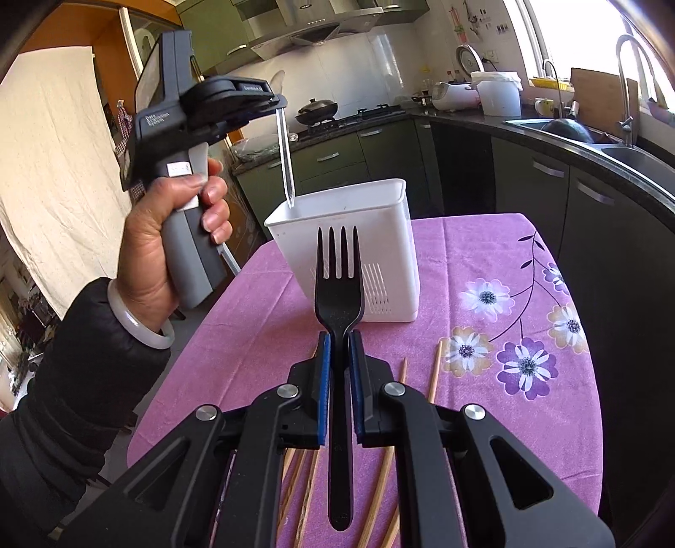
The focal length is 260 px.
**What's the 3D distance pixel column 144, row 146 to pixel column 220, row 145? Give it in mm. Digits only.**
1804

**Tell me the distance from the viewpoint to pixel column 314, row 251. Give it in mm. Digits only.**
260

**Which object lies further away from the lens, pixel column 204, row 132 or pixel column 314, row 497?**
pixel column 314, row 497

**Pixel column 220, row 145 — depth? Give it in mm. Digits only.**
1526

**the depth at pixel column 144, row 146? Give it in mm. Digits only.**
104

